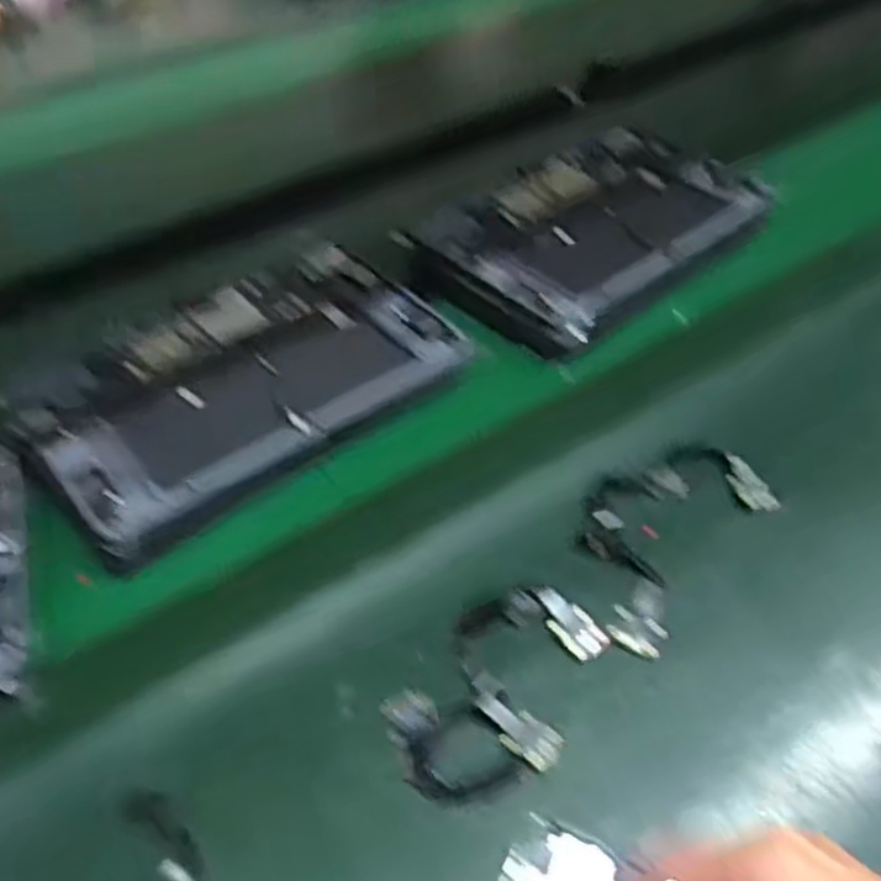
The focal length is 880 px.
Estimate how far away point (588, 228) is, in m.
0.674
